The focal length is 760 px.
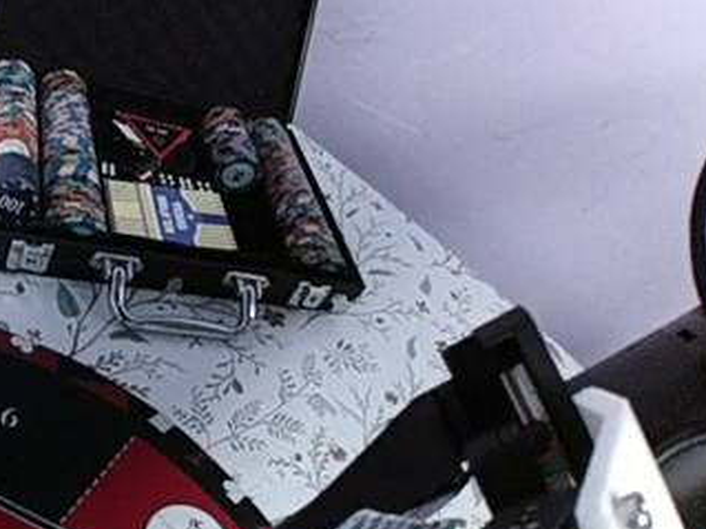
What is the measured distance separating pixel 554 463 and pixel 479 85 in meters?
0.633

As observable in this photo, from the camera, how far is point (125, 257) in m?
0.461

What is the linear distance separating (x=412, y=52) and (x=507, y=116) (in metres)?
0.118

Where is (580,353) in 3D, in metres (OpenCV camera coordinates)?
(0.248, 0.092, 0.791)

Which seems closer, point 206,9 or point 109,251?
point 109,251

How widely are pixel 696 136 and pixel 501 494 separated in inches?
24.07

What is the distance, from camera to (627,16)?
0.655m

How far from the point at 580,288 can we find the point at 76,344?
0.529 metres

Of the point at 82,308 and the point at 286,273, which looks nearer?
the point at 82,308

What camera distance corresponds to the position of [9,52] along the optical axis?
1.786 ft

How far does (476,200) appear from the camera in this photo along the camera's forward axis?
0.789 meters

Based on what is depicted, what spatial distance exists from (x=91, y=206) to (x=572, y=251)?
0.494 meters

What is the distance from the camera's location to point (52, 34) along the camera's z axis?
0.562 m

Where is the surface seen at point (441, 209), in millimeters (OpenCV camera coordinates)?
(96, -59, 810)

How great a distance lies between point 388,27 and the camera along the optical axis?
2.510 ft

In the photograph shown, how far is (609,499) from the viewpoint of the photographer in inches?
3.99

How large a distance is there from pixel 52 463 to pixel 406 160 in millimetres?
543

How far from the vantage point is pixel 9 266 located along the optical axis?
1.427 ft

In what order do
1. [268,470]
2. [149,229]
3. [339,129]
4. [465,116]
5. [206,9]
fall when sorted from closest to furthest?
[268,470], [149,229], [206,9], [465,116], [339,129]

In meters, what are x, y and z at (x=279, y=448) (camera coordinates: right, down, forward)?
(-0.044, 0.114, 0.458)

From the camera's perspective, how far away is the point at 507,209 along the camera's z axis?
777mm

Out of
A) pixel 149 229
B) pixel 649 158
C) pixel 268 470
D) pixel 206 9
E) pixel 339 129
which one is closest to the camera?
pixel 268 470

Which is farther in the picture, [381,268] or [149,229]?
[381,268]
